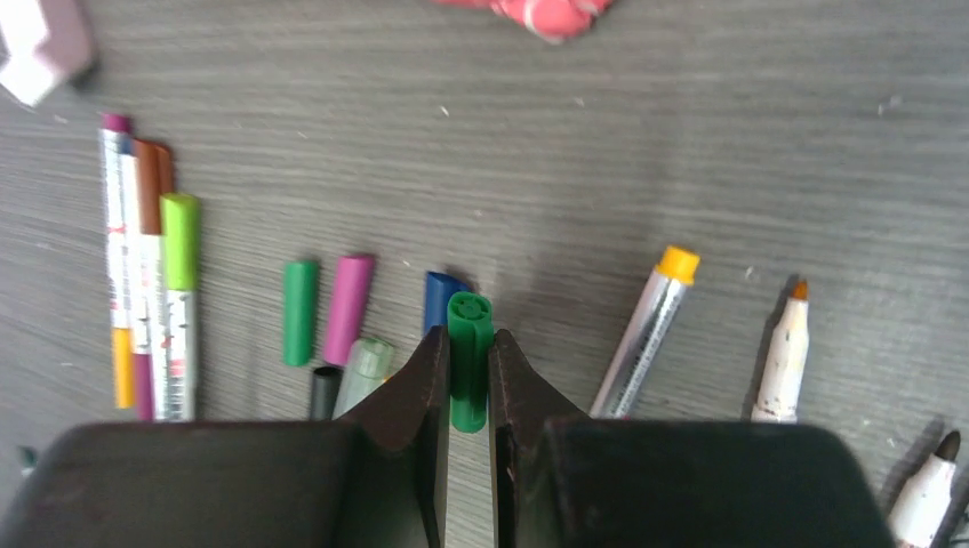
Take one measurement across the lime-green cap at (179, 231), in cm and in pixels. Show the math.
True size ≈ 4.1 cm
Edges: (179, 193), (179, 289)
Size in the image = 289 − 193 = 96 px
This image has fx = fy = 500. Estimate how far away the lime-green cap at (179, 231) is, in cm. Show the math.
Distance from the camera = focal length × true size / size in the image = 500 × 4.1 / 96 = 21.4 cm
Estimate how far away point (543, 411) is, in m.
0.083
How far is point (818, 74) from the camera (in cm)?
11.8
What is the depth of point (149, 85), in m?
0.219
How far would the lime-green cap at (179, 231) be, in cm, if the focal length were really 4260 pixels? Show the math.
Distance from the camera = focal length × true size / size in the image = 4260 × 4.1 / 96 = 181.9 cm
